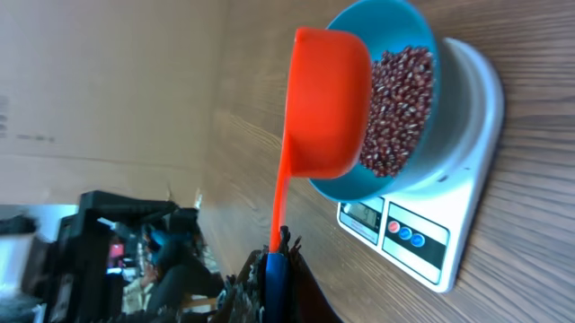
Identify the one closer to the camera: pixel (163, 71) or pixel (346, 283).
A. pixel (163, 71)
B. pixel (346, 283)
B

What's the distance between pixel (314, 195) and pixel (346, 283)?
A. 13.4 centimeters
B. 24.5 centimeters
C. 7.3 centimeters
A

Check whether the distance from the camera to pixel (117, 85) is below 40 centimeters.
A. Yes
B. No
B

